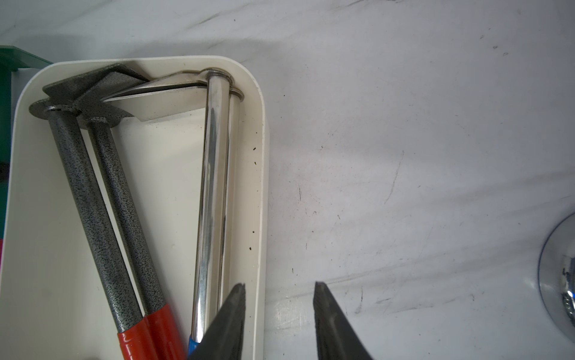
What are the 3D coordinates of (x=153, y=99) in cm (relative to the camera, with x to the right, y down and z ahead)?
(-13.6, -8.1, 21.7)

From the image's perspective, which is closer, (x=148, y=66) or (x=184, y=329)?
(x=148, y=66)

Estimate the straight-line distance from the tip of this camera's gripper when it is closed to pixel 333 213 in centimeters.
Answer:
16.0

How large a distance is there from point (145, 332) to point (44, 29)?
1.392 feet

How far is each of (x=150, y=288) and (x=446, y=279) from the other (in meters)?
0.340

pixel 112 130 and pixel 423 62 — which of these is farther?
pixel 112 130

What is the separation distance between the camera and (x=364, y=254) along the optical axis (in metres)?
0.236

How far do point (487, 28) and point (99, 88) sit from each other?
0.441 meters

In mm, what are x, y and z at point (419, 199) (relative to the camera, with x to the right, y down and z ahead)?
(163, 21, 234)

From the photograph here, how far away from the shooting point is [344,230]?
0.785ft

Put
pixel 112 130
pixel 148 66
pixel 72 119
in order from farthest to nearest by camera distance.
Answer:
1. pixel 112 130
2. pixel 72 119
3. pixel 148 66

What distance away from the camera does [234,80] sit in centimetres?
20.6

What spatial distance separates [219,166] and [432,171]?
0.241 m

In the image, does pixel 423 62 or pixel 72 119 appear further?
pixel 423 62

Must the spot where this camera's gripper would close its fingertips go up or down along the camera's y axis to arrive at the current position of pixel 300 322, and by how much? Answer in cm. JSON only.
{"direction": "down", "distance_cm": 10.6}

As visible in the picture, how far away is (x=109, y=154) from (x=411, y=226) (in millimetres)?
366

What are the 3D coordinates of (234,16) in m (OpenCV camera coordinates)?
(-0.060, -0.204, 0.271)

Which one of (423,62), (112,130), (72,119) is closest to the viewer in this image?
(72,119)

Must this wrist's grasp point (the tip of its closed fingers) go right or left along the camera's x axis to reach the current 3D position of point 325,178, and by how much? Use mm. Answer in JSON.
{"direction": "right", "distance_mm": 55}

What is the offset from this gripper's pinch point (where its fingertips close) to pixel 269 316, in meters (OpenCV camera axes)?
(-0.012, 0.102, 0.146)

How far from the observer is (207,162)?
7.80 inches

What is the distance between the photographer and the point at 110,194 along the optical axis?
238 millimetres

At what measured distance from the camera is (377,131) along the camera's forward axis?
243 mm

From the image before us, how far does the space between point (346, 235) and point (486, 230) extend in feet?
0.505

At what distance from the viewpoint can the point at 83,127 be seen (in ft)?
0.818

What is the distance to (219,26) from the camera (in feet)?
0.891

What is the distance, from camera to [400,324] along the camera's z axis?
228 mm
